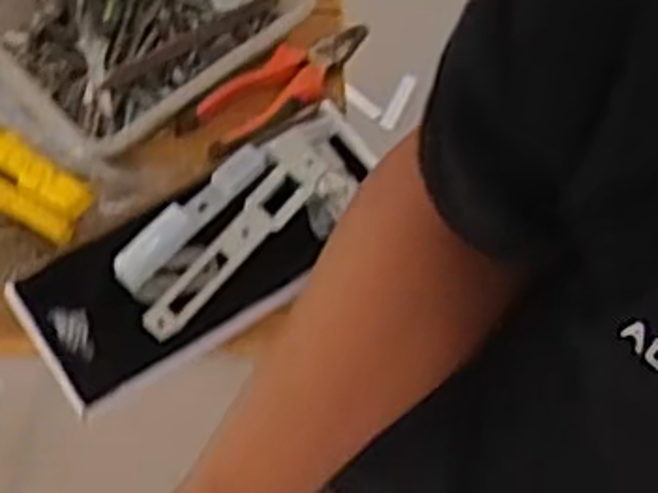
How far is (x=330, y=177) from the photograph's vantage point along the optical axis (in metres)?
0.774

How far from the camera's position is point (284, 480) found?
1.599 ft

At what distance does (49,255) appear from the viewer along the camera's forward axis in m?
0.715

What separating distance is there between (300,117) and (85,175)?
0.550 ft

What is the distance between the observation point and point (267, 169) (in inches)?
30.06

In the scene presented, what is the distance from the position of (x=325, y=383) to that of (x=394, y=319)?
0.140ft

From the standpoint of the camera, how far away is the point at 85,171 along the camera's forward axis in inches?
28.93

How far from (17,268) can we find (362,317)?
32.5 centimetres

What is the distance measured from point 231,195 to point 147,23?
0.532ft

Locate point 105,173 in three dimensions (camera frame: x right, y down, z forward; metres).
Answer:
(-0.159, -0.052, 0.735)

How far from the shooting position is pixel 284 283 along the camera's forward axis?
29.04 inches

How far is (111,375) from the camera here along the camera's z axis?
707mm

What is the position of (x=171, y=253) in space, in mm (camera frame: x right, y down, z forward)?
(-111, 5, 734)

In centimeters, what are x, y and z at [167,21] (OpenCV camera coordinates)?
(-12.6, -17.6, 81.3)

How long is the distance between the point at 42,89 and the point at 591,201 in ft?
1.886

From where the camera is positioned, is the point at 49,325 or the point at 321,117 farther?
the point at 321,117

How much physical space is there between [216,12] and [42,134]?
0.180 meters

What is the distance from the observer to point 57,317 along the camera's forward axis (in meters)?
0.707

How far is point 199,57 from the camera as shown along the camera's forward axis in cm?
80.9
